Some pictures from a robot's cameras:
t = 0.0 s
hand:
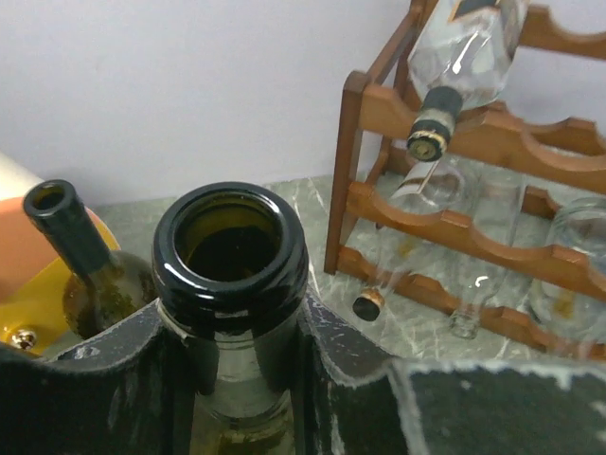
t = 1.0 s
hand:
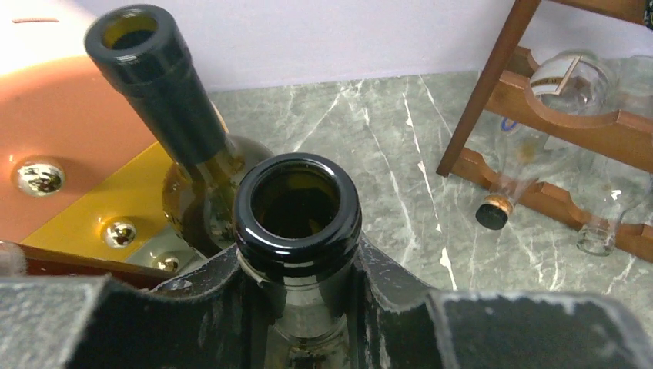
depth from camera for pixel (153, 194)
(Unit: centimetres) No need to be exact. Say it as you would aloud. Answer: twenty-five centimetres
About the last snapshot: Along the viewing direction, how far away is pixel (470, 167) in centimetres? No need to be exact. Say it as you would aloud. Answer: thirty-eight centimetres
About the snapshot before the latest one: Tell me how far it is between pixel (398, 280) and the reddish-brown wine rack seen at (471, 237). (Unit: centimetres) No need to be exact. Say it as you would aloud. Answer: eleven centimetres
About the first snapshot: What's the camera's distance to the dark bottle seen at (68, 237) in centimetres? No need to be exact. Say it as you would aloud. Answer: twenty-three centimetres
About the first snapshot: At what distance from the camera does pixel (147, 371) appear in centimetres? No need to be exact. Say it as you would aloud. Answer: seven centimetres
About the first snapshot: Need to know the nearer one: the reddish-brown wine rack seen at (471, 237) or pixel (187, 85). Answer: the reddish-brown wine rack seen at (471, 237)
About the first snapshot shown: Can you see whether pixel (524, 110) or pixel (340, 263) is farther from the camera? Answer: pixel (524, 110)
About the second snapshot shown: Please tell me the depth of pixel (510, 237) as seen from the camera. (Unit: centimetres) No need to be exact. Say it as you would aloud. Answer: thirty-seven centimetres
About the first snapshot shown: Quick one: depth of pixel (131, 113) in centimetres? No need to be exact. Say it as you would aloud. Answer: fifty-one centimetres
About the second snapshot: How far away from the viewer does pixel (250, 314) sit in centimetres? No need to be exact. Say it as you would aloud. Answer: eight centimetres
